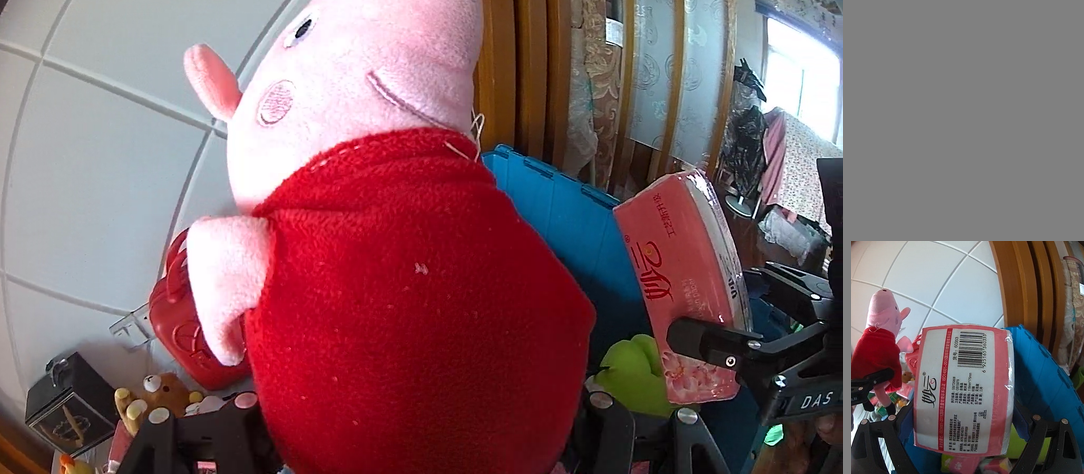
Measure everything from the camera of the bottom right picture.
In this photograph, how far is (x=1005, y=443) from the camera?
7.1 centimetres

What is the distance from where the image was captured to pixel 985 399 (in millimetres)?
82

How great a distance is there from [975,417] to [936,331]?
3.26 inches

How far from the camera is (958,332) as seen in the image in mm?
97

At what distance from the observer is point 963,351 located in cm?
9.3

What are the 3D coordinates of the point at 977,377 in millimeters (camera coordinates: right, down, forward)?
(8, 16, 87)

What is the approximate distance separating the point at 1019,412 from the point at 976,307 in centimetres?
53.5

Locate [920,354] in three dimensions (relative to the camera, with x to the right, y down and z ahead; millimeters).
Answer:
(-43, -3, 94)

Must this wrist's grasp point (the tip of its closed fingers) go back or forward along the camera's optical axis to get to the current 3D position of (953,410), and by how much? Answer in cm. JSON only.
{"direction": "back", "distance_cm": 4.8}

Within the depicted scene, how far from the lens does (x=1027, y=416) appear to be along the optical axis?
0.070 metres

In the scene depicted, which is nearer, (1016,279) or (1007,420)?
(1007,420)

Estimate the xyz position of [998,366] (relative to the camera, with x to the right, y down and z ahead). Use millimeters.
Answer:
(26, 7, 89)

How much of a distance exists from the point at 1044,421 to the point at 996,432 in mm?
42

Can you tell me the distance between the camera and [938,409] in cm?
8.1

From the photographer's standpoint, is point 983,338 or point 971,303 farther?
point 971,303

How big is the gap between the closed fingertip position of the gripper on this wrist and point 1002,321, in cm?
51.2

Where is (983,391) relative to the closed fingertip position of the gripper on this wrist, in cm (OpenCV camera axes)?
(1.4, -1.4, -4.4)

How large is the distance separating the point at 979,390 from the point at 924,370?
0.049 meters

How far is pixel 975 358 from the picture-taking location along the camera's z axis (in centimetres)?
9.1

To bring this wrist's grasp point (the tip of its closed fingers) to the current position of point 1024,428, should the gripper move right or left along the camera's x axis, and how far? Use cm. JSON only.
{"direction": "right", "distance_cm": 4.7}

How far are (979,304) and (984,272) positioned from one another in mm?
170

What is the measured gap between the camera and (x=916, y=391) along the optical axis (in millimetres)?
86

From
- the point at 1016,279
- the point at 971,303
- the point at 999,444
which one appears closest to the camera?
the point at 999,444

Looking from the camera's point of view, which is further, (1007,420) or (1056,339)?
(1056,339)

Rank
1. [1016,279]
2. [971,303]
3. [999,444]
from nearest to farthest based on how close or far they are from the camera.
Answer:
[999,444] → [1016,279] → [971,303]

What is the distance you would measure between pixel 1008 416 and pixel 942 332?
0.094 metres

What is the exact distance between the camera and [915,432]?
0.251 feet
